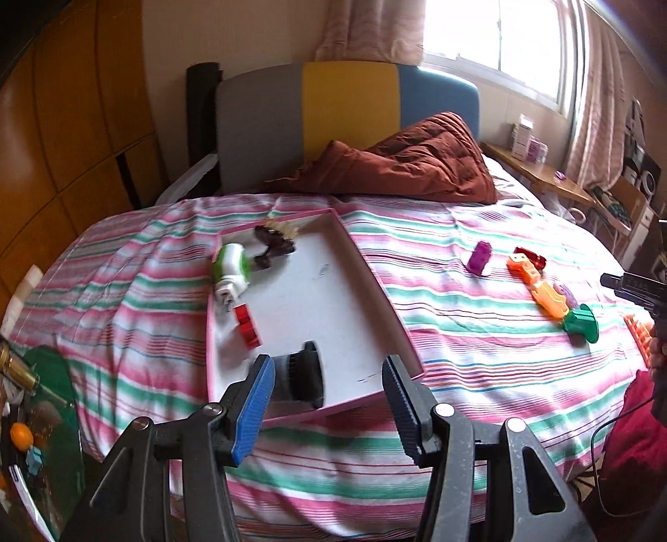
[request] Need depth of pixel (279, 505) from the camera. [cm]
[reply] approx. 15.4 centimetres
[request] Please report the distance between the lens and pixel (165, 203). [cm]
[reply] approx. 62.0 centimetres
[request] If I'm looking through this camera, how far away is pixel (166, 339)? [cm]
[reply] approx. 27.1 centimetres
[request] Out of pixel (362, 314) and pixel (380, 95), which is closer in?
[reply] pixel (362, 314)
